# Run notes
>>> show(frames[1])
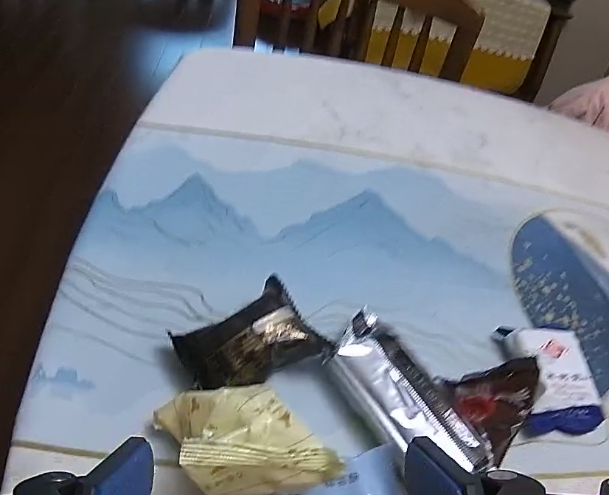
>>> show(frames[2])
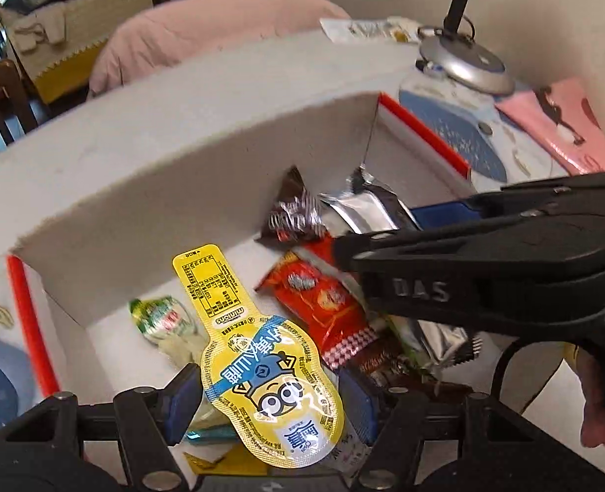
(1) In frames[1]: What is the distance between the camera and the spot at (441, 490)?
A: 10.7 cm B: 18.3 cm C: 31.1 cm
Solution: A
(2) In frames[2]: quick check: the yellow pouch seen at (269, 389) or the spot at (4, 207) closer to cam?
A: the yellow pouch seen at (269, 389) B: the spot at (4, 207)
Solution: A
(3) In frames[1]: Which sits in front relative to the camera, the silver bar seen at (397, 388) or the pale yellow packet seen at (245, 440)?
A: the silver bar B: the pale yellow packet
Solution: B
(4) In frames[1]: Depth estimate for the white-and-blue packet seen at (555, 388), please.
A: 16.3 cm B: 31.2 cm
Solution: B
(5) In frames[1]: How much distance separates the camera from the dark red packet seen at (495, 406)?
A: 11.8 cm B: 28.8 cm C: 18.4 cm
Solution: B
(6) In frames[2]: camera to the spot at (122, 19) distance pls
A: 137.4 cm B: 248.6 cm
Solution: A
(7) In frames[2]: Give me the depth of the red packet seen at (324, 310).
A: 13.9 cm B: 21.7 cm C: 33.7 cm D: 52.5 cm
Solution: B
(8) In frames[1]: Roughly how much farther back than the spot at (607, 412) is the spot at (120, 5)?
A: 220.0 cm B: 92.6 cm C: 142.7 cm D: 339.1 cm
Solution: A
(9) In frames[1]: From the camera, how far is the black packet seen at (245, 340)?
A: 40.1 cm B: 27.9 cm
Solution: B
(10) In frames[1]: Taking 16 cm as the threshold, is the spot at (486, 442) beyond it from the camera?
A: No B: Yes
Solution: B
